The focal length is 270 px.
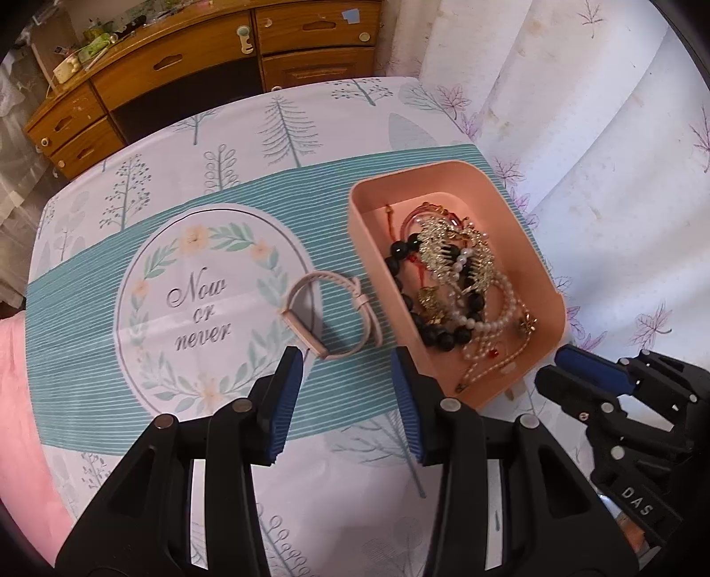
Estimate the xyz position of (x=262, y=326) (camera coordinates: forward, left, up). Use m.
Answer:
(0.199, 0.065, -0.035)

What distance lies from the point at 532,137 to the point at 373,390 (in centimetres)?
43.2

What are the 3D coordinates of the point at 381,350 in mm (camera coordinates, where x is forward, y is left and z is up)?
(198, -25, -53)

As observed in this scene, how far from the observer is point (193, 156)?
25.4 centimetres

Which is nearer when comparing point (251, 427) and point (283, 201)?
point (251, 427)

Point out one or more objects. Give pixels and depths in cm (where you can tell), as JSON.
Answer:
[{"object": "wooden dresser", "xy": [200, 67], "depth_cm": 48.9}, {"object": "pink tray", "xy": [550, 302], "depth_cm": 17.8}, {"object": "pale pink watch", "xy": [329, 311], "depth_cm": 20.6}, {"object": "black bead bracelet", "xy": [395, 269]}]

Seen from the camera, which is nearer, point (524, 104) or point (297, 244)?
point (297, 244)

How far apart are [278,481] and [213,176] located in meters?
0.29

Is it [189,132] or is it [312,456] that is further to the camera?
[189,132]

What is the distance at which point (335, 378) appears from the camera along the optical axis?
0.621 feet

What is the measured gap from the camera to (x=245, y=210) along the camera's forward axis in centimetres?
23.2

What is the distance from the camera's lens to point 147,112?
53.7 centimetres

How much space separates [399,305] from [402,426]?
9.5cm

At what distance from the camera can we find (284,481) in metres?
0.16

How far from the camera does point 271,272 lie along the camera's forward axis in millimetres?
213

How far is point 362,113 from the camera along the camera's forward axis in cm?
28.7

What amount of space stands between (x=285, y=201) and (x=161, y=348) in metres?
0.17

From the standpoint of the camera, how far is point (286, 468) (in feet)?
0.54
